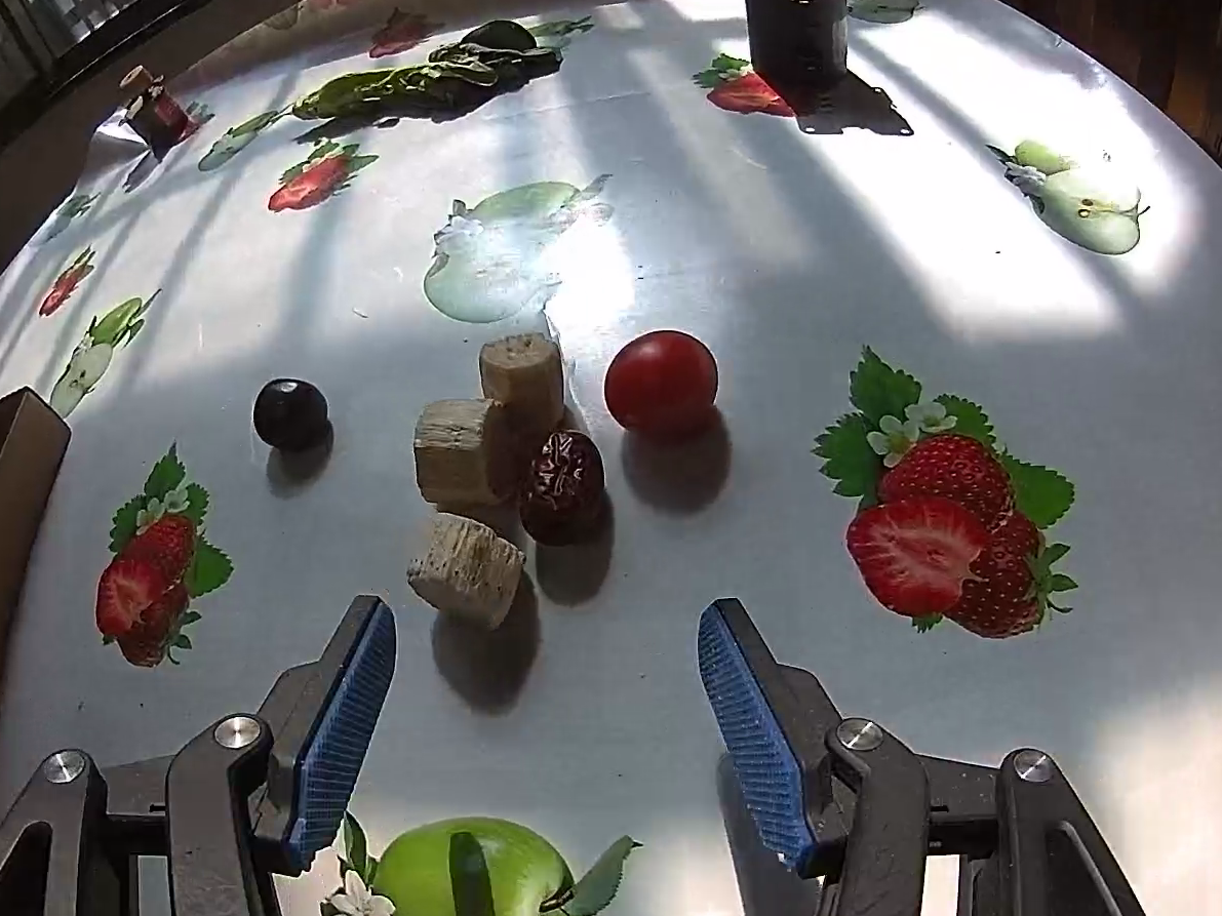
Query: Which is closer to where the photo was taken from, the red fruit located at <914, 548> or the dark round fruit located at <287, 413>?
a) the dark round fruit b) the red fruit
Result: b
Query: Can you estimate how wide the beige chunk located at <464, 570> actually is? Use inches.
Result: 1.0in.
